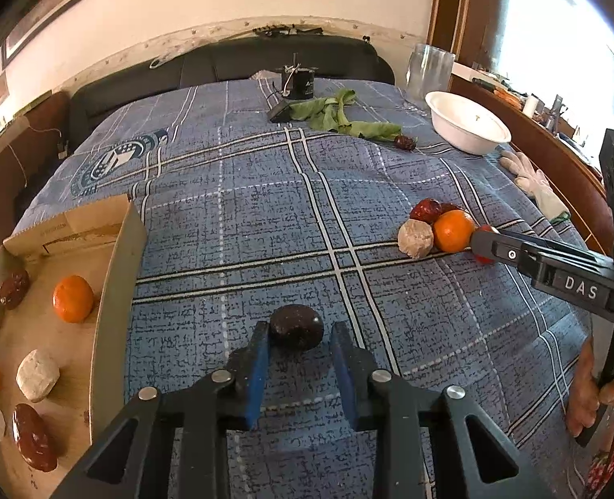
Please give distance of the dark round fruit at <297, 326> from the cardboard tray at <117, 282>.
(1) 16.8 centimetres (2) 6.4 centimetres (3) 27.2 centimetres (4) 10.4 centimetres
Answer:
(4) 10.4 centimetres
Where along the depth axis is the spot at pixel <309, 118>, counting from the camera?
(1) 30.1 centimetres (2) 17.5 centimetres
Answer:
(1) 30.1 centimetres
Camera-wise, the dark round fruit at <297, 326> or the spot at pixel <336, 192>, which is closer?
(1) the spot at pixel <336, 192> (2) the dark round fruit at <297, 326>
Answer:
(2) the dark round fruit at <297, 326>
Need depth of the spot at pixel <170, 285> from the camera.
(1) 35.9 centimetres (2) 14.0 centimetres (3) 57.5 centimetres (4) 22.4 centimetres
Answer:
(2) 14.0 centimetres
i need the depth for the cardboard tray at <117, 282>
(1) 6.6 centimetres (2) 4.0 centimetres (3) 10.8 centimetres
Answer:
(3) 10.8 centimetres
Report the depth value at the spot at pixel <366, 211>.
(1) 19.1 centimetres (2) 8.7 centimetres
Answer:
(1) 19.1 centimetres
